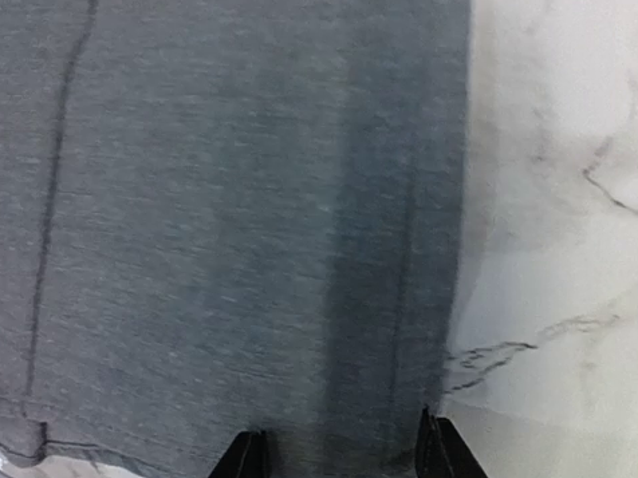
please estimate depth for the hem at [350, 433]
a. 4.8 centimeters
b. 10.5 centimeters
b
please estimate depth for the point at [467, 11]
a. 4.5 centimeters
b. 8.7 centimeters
b
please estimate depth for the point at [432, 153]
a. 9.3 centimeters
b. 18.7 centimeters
a
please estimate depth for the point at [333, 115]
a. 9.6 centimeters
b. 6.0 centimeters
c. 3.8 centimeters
a
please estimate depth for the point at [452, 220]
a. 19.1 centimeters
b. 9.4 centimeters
b
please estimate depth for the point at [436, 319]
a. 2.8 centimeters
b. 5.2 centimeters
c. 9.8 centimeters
c
